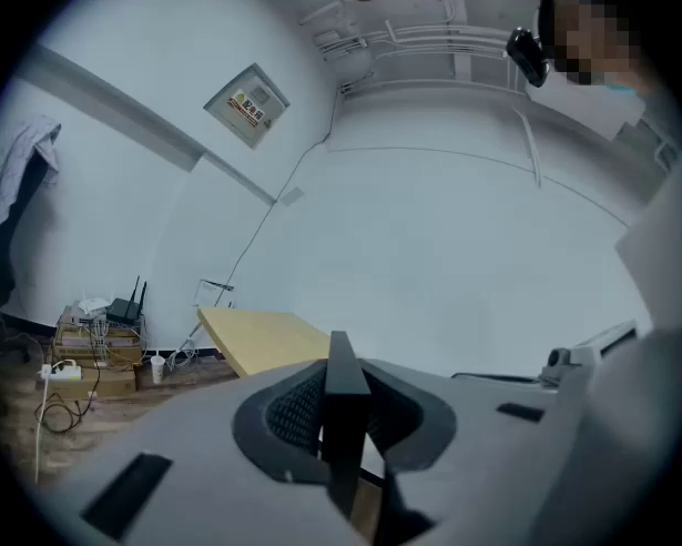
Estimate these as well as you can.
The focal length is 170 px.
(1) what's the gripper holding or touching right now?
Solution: nothing that I can see
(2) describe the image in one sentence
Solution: A fisheye view past a grey and black gripper into a white-walled room, with networking gear on boxes at the left, a tan panel in the middle and a partly visible person at the upper right.
(3) How far do you reckon the point seen at (x=253, y=335) is from pixel (x=230, y=301)? Reply in plain English.
Solution: Measured point to point, the point seen at (x=253, y=335) and pixel (x=230, y=301) are 0.735 meters apart.
